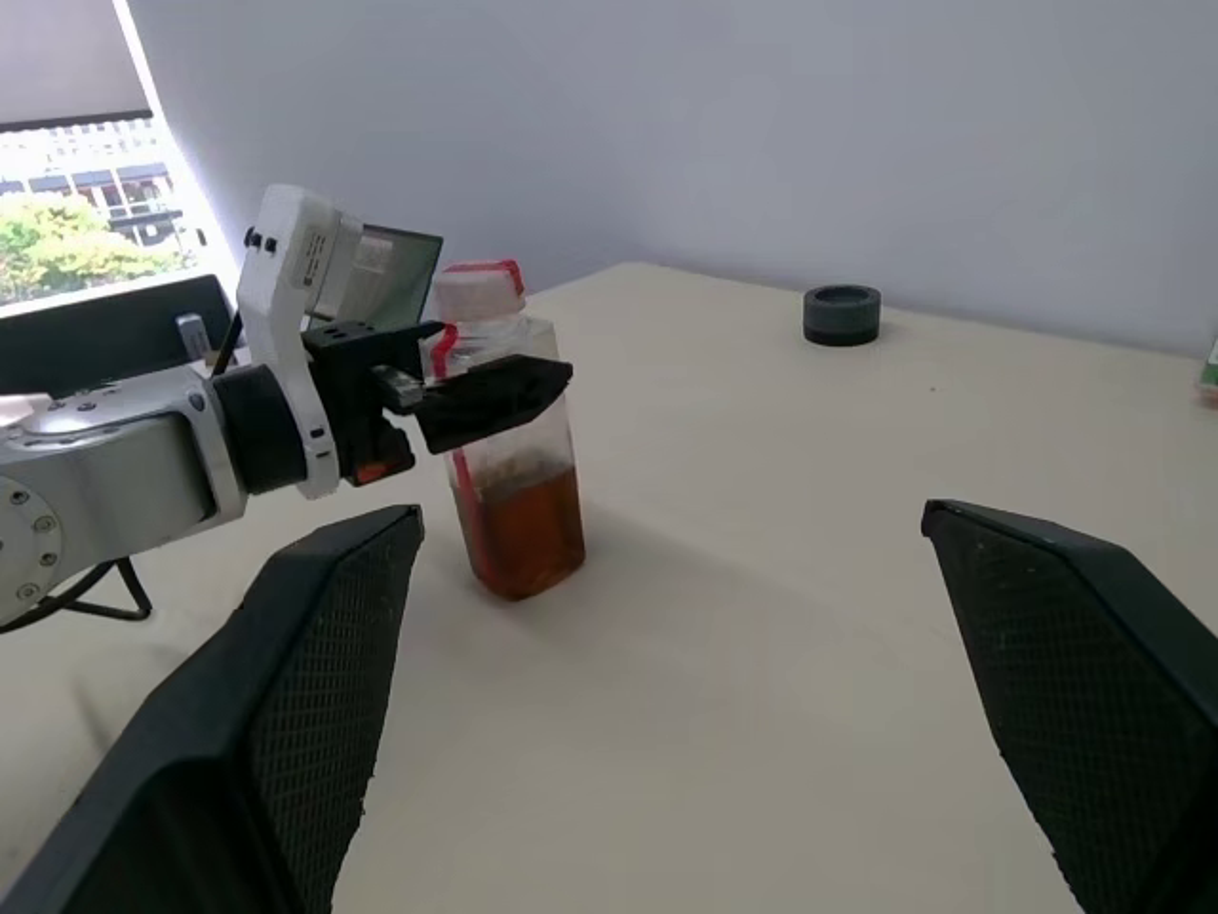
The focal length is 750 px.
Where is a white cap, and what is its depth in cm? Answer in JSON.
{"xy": [476, 290], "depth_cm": 30.1}
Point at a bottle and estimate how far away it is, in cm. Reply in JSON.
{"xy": [514, 484], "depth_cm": 34.2}
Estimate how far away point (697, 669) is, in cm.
31.6
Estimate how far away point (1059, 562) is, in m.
0.074
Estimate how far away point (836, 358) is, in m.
0.579
